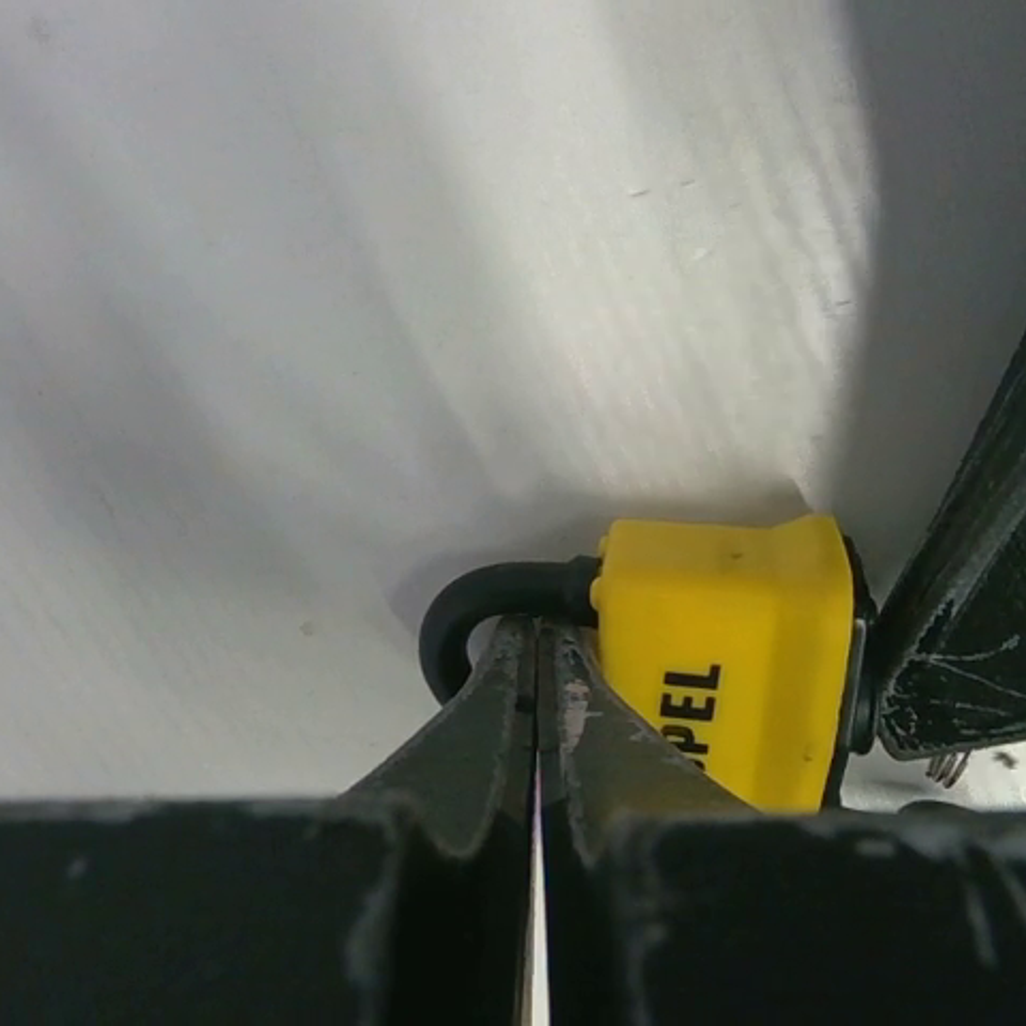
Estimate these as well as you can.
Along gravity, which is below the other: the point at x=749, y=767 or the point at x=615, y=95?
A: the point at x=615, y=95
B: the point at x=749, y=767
A
